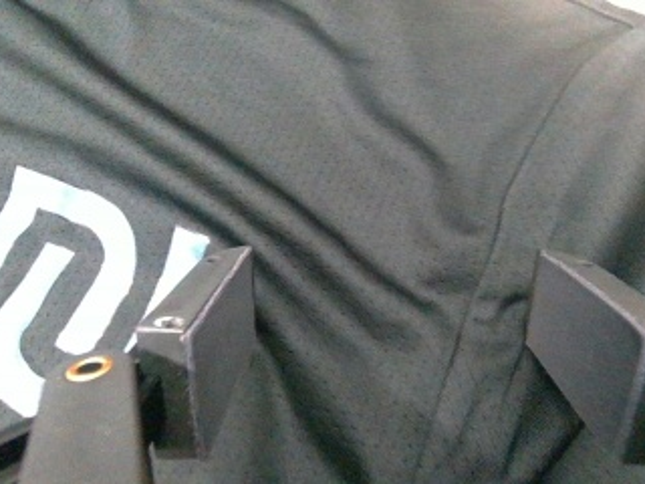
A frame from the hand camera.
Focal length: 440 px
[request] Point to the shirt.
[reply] <375, 150>
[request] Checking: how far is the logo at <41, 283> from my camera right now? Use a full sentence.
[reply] From the viewpoint of this photo, the logo at <41, 283> is 6 inches away.
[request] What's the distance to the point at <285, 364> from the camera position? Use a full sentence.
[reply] From the lens, the point at <285, 364> is about 4 inches away.
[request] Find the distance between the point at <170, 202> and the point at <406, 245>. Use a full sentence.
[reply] Between the point at <170, 202> and the point at <406, 245>, the distance is 3 inches.
